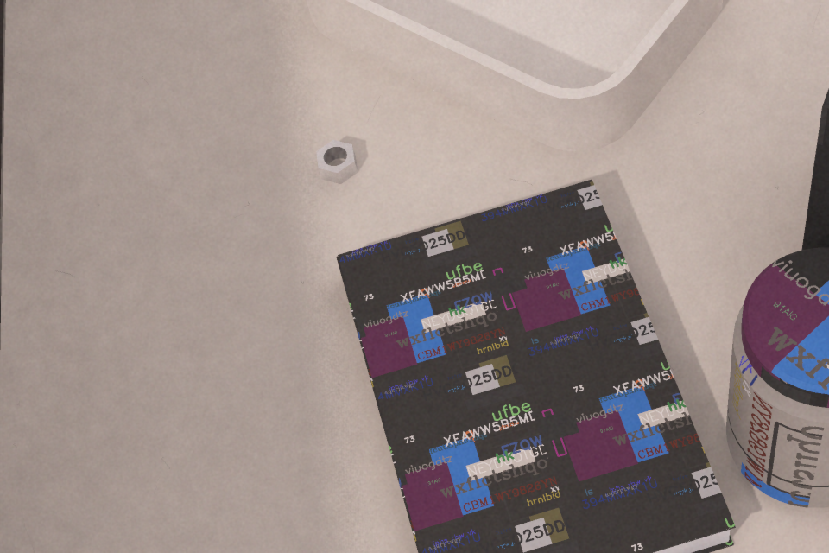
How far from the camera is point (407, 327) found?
69.4 cm

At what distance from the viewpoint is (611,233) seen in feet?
2.316

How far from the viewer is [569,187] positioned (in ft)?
2.375

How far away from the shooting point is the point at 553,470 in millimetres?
644

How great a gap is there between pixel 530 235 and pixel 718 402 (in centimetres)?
12.0

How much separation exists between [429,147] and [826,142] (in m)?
0.251

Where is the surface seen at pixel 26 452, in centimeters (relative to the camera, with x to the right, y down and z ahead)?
(-18.8, 8.5, 71.1)

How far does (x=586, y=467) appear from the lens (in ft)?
2.110

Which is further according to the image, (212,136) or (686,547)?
(212,136)

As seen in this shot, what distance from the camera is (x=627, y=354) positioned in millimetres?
670

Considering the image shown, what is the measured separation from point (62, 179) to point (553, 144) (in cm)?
26.6

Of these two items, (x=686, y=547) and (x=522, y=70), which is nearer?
(x=686, y=547)

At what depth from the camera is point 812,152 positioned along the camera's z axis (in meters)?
0.739

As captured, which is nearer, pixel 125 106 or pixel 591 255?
pixel 591 255

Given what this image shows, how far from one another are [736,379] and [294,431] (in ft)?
0.704

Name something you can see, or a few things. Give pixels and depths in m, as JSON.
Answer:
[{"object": "nut", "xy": [333, 154], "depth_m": 0.776}]

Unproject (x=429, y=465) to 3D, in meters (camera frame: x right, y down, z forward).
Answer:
(0.007, 0.084, 0.654)

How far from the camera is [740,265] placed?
2.330ft
